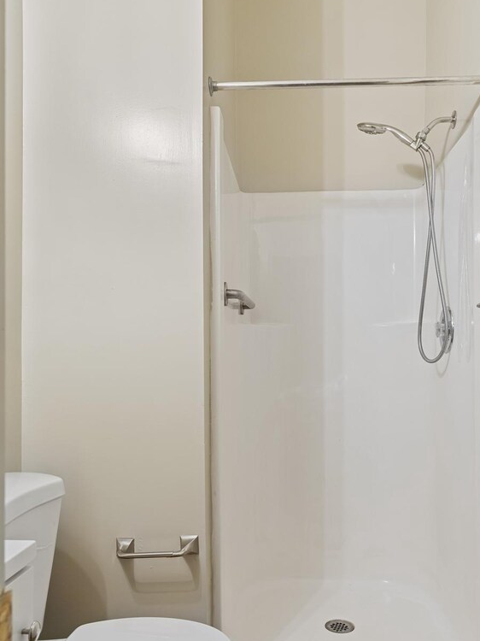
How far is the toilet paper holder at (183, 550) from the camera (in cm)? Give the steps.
Edges: (116, 549), (199, 546)
Actual span ~ 23.6 cm
Span in pixels = sqrt((199 - 116)**2 + (549 - 546)**2) = 83 px
Focal length ~ 600 px
Depth = focal length * actual span / span in pixels = 600 * 23.6 / 83 = 170.6 cm
